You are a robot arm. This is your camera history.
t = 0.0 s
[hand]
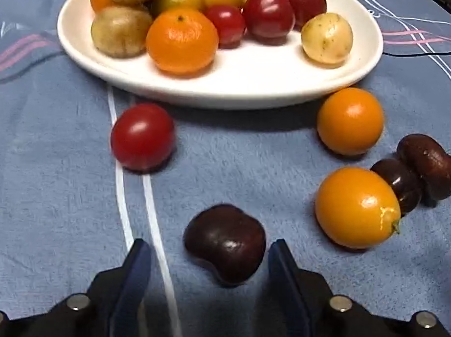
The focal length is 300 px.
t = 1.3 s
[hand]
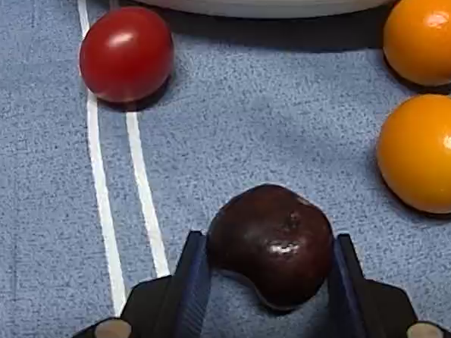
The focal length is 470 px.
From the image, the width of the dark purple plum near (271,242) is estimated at 3 centimetres.
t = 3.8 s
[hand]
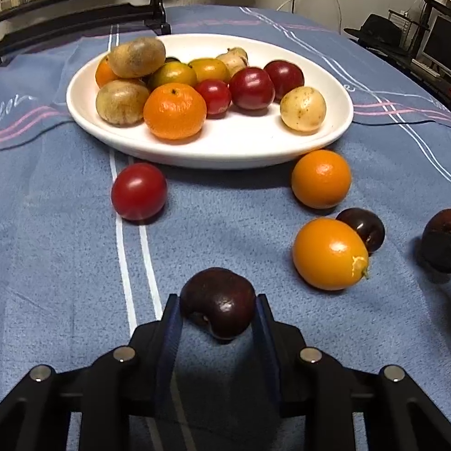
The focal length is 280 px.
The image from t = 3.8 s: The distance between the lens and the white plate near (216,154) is 15 centimetres.
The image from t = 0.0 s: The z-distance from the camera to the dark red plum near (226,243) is 11 centimetres.
